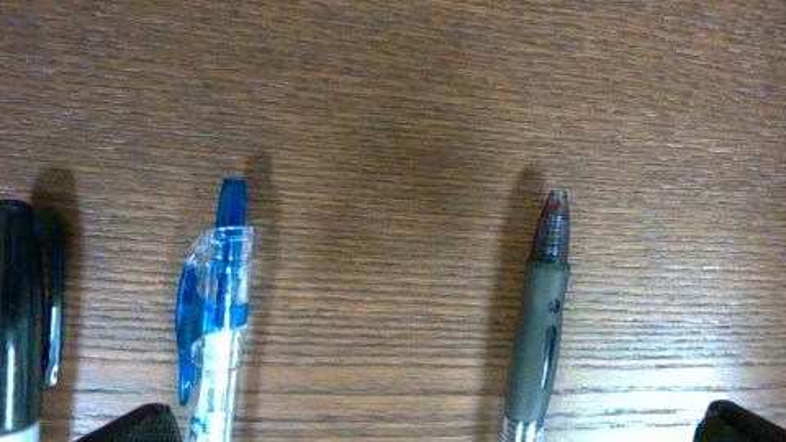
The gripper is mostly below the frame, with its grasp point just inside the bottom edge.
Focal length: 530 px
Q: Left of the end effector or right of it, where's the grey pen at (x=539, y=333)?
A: right
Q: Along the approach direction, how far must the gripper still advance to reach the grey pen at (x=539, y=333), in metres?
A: approx. 0.033 m
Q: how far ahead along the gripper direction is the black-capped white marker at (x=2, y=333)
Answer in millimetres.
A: approx. 19 mm
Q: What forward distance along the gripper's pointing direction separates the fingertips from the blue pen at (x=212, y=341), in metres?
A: approx. 0.026 m
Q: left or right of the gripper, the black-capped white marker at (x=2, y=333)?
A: left
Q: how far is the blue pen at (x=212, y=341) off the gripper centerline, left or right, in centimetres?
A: left: 5.1 cm
